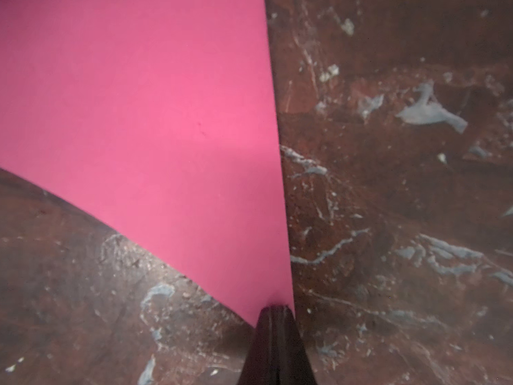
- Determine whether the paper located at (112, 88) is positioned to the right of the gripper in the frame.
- No
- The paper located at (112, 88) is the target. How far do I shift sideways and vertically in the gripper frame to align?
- Left: 5.7 cm / up: 8.1 cm
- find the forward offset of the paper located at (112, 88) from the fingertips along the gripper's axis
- About 2.3 cm
